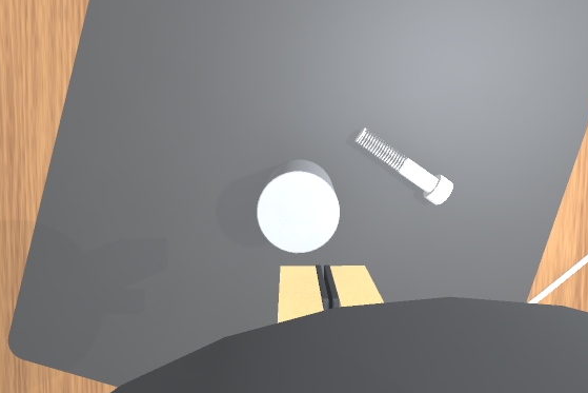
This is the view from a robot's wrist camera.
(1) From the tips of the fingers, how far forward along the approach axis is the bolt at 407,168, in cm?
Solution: Along where the gripper points, the separation between its tips and the bolt at 407,168 is 16.3 cm.
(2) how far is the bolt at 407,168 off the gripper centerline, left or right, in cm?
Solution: The lateral offset of the bolt at 407,168 from the gripper fingertips is 6.9 cm to the right.
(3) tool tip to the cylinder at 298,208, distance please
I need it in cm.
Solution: The Euclidean distance from the gripper fingertips to the cylinder at 298,208 is 12.1 cm.
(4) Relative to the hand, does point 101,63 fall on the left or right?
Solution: Relative to the gripper, point 101,63 is on the left.
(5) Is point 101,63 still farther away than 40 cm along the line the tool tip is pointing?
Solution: No.
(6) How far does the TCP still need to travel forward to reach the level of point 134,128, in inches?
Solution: To be level with point 134,128, the gripper must still advance 7.3 in.
